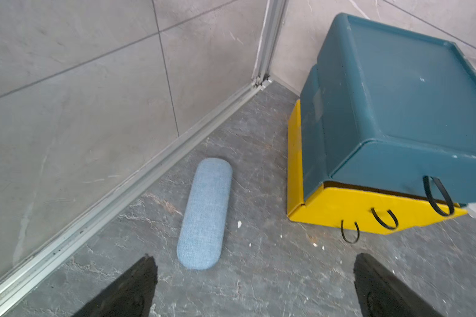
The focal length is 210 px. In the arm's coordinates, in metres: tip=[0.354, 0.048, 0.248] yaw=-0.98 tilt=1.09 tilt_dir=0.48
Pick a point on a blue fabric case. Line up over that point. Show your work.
Blue fabric case: at (204, 212)
Spot straight below the gripper: (221, 293)
Offset right in the image ≈ -0.035 m
Offset up in the image ≈ 0.092 m
Image right, in the arm's axes = (cos(yaw), sin(yaw)) = (cos(-0.98), sin(-0.98)) = (0.557, -0.830)
Image up, in the arm's axes = (-sin(yaw), cos(yaw)) = (0.830, 0.557)
Move = offset right × image right + offset up × image up = -0.035 × (0.557, -0.830) + 0.092 × (0.830, 0.557) = (0.057, 0.080) m
Target = tip + move = (0.354, 0.048) + (0.057, 0.080) = (0.411, 0.128) m
Distance to move = √(0.057² + 0.080²) = 0.098 m
Lined up before moving (within 0.02 m)? 0.098 ≥ 0.02, so no
